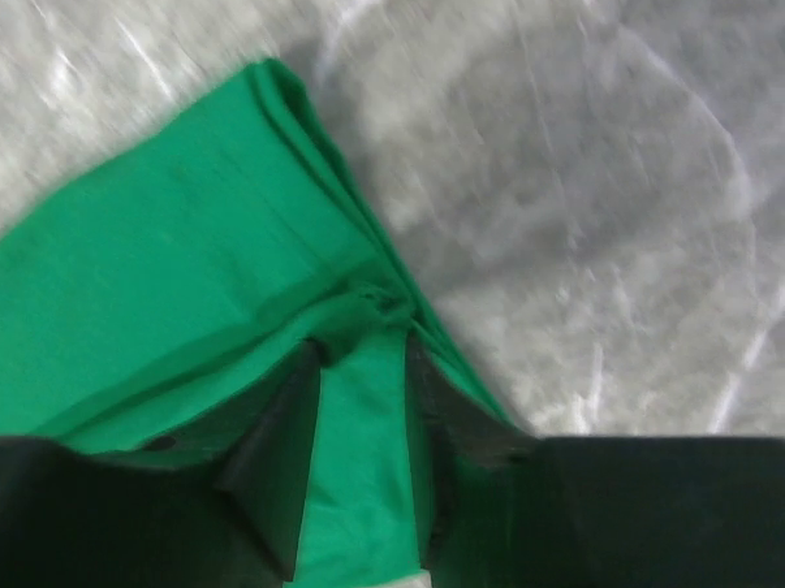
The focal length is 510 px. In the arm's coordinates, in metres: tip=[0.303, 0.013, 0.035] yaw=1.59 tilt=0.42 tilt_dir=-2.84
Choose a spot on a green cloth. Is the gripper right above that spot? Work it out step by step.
Green cloth: pixel (228, 238)
Where the gripper would land: (369, 321)
Error right in the picture ≈ -0.044 m
Error up in the picture ≈ 0.026 m
Picture right, in the arm's axes = (cos(yaw), sin(yaw)) = (cos(1.59), sin(1.59)) = (-0.019, 1.000)
Picture up, in the arm's axes = (-sin(yaw), cos(yaw)) = (-1.000, -0.019)
Move = error right · picture right + error up · picture up = -0.044 · (-0.019, 1.000) + 0.026 · (-1.000, -0.019) = (-0.025, -0.044) m
Goal = tip + move = (0.303, 0.013) + (-0.025, -0.044) = (0.278, -0.031) m
Length of the move = √((-0.025)² + (-0.044)²) = 0.051 m
Lined up (within 0.02 m)? 0.051 ≥ 0.02, so no
